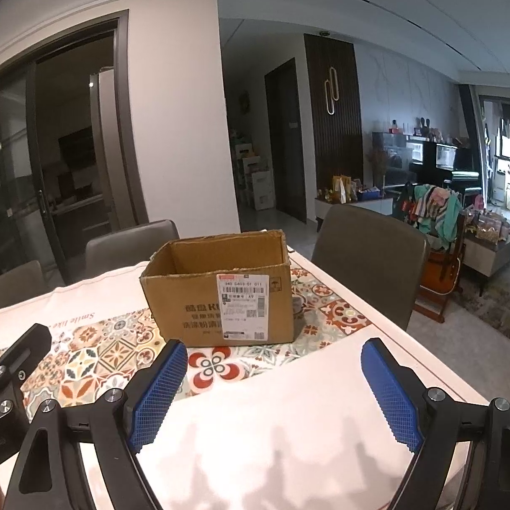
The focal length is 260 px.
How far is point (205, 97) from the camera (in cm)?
127.2
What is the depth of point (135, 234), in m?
0.790
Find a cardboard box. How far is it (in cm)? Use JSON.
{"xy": [212, 291], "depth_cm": 36.5}
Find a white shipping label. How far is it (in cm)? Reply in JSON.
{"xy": [243, 294], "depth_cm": 36.9}
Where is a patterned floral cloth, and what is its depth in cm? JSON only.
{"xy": [94, 359], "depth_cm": 39.7}
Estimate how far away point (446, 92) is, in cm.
273.5
